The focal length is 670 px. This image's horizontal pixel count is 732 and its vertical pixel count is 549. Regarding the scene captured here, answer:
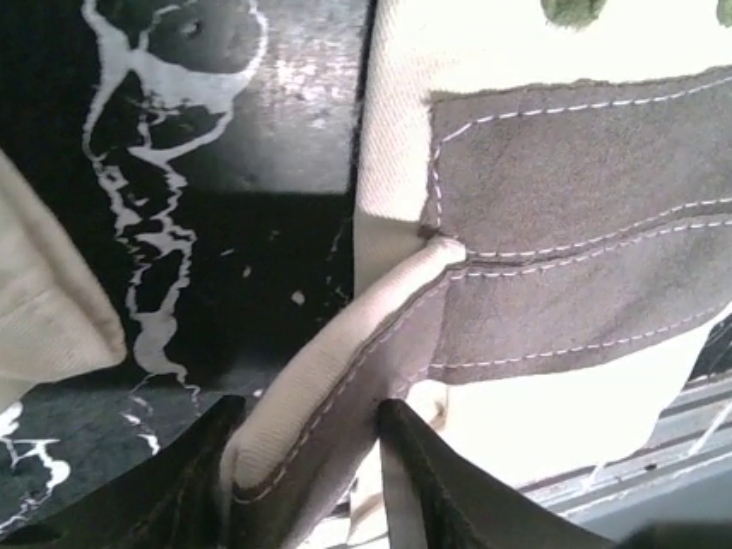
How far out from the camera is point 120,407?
0.465 ft

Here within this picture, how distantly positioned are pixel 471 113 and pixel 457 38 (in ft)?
0.046

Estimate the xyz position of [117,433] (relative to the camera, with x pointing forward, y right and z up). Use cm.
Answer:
(14.7, -5.7, -3.6)

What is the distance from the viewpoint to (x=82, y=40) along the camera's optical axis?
9.2 centimetres

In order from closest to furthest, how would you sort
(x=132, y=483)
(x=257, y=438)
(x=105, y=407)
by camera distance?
(x=132, y=483)
(x=257, y=438)
(x=105, y=407)

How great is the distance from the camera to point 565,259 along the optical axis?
5.90 inches

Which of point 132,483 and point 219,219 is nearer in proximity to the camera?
point 132,483

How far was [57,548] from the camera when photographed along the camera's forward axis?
0.061m

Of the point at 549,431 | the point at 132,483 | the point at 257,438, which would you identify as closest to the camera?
the point at 132,483

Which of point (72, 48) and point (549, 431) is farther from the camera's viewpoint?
point (549, 431)

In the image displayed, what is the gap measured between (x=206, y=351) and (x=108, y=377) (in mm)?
21

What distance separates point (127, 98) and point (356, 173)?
4.5 cm

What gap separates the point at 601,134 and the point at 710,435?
0.802ft

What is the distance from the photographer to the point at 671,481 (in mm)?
343

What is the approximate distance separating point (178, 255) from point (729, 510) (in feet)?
1.464

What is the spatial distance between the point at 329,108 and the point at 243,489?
68mm

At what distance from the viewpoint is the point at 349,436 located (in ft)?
0.439

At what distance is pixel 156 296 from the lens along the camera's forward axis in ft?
0.414

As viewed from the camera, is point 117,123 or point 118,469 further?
point 118,469

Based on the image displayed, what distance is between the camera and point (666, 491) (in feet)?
1.150

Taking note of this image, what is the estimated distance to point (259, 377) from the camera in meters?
0.155

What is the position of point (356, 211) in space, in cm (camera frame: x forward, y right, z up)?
(13.2, -0.2, 1.2)

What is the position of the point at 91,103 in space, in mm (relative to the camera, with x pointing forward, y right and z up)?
(98, -40, 25)
